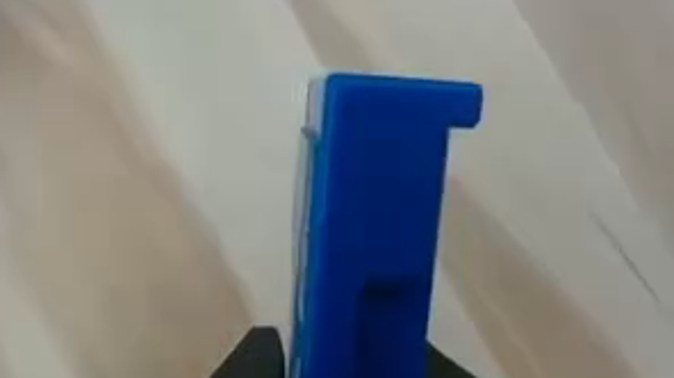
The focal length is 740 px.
**Distance of the blue digital timer at (381, 244) from camera < 0.05 m? True or false?**
false

**Check which of the spot at pixel (199, 101) and the spot at pixel (392, 108) is farther from the camera.**
the spot at pixel (199, 101)

**Is the gap between the camera and the spot at pixel (650, 310) smaller than 0.12 m? True or false?**
false

**Give me the direct distance from the spot at pixel (650, 310) to the blue digital timer at (381, 244). Report lengths in m. Roughly is fine.**
0.12 m

**Can you tell how far the spot at pixel (53, 212) is from the camera in m? Roughly is fine.**
0.17 m

**camera to the spot at pixel (404, 19) distance pls
Report lengths in m. Roughly is fine.**
0.18 m

